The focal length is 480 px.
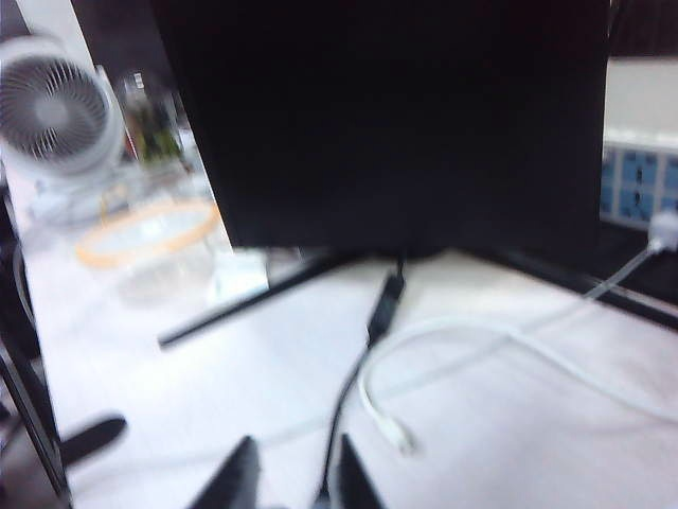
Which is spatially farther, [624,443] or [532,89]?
[532,89]

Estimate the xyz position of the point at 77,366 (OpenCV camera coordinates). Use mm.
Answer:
(-262, 111, 475)

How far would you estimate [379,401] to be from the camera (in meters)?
0.36

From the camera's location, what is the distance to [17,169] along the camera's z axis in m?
0.82

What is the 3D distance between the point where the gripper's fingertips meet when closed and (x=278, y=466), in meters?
0.26

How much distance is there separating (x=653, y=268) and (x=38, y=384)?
3.310ft

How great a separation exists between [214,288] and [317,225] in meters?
0.16

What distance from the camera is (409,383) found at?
37.2 cm

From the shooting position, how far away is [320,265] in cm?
55.4

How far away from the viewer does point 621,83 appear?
51.1 centimetres

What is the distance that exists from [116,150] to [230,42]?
58.8 cm

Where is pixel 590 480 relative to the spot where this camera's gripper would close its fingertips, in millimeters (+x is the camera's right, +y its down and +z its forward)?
(150, 94, 182)

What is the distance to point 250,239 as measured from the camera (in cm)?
52.4

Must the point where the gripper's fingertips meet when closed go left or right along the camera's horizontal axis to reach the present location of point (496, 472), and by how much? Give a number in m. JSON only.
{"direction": "right", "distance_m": 0.100}

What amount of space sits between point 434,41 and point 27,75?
2.375 ft

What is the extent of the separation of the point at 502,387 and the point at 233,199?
0.31 metres

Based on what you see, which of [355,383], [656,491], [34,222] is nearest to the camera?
[656,491]

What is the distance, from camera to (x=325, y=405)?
0.37 metres

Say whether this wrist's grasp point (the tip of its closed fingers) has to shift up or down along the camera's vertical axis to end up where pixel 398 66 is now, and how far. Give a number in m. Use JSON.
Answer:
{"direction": "up", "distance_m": 0.183}

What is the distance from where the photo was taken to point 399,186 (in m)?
0.44

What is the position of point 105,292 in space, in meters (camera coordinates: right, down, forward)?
(-0.303, 0.050, 0.613)

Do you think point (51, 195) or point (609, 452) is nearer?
point (609, 452)

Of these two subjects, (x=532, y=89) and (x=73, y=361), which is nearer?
(x=532, y=89)

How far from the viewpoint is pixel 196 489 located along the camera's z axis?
0.32 m

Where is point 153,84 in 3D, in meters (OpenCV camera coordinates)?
(-0.399, -0.350, 1.005)

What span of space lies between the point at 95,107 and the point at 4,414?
116.9 cm

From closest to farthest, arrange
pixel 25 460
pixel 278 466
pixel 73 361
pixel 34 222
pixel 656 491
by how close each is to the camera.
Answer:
pixel 656 491
pixel 278 466
pixel 73 361
pixel 34 222
pixel 25 460
